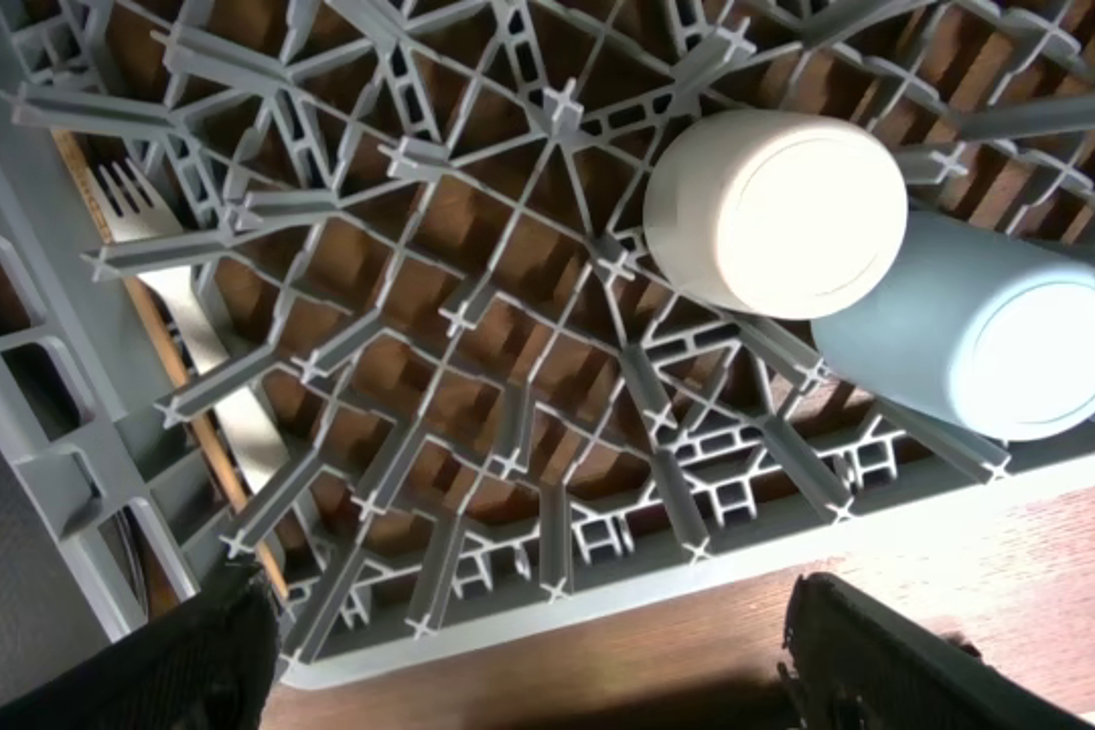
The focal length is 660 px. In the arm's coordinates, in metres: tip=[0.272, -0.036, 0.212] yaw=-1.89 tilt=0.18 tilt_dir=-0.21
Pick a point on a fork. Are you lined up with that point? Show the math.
Fork: at (136, 211)
Going straight down, the gripper lands at: (545, 333)
Gap right in the picture ≈ -0.178 m
Gap up in the picture ≈ 0.051 m
Picture right, in the arm's axes = (cos(yaw), sin(yaw)) = (cos(-1.89), sin(-1.89)) = (-0.314, -0.949)
Picture up, in the arm's axes = (-sin(yaw), cos(yaw)) = (0.949, -0.314)
Move = gap right × picture right + gap up × picture up = -0.178 × (-0.314, -0.949) + 0.051 × (0.949, -0.314) = (0.104, 0.153) m
Goal = tip + move = (0.272, -0.036) + (0.104, 0.153) = (0.376, 0.117) m
Length of the move = √(0.104² + 0.153²) = 0.185 m
Lined up (within 0.02 m)? 0.185 ≥ 0.02, so no
